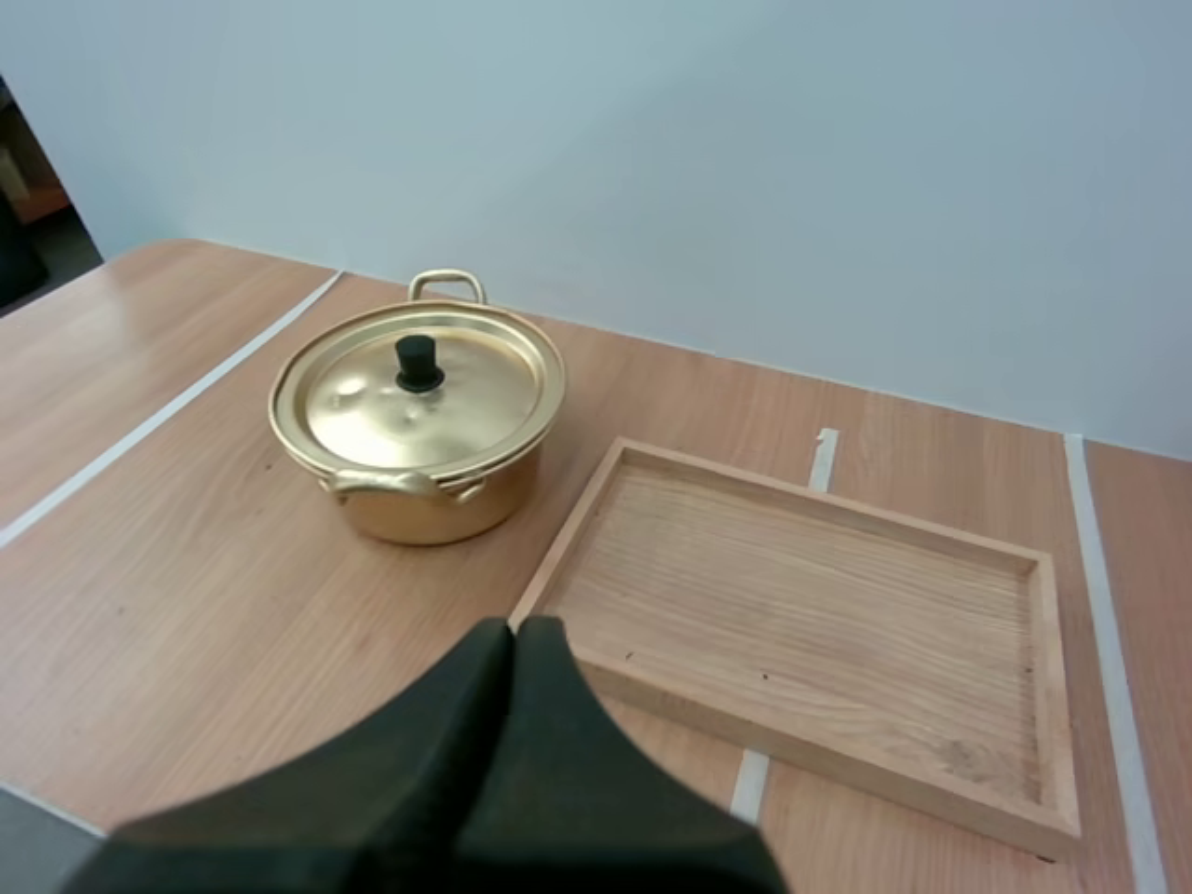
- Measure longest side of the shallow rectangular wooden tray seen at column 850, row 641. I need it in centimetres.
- about 26 cm
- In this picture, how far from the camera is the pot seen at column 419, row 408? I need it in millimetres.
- about 405 mm
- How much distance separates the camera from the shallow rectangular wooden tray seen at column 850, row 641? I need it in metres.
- about 0.38 m
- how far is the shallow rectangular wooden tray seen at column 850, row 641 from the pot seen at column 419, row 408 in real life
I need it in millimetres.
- about 263 mm
